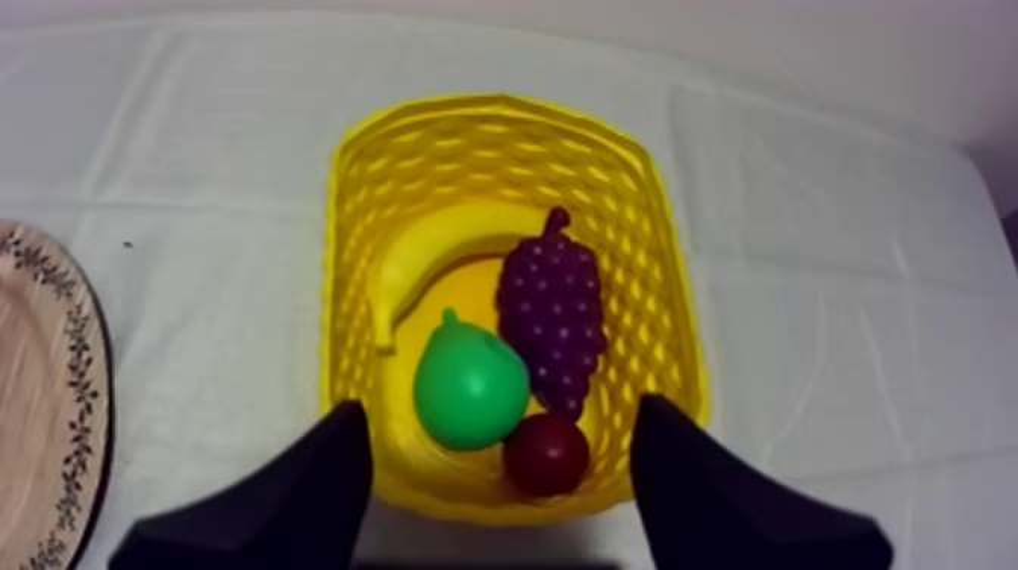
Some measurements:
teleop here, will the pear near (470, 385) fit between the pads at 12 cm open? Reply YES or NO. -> YES
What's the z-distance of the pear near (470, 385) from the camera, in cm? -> 28.9 cm
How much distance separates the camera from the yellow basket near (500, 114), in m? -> 0.321 m
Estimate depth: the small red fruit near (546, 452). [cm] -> 30.4 cm
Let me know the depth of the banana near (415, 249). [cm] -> 33.8 cm
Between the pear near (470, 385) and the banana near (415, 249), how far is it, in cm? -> 9.3 cm
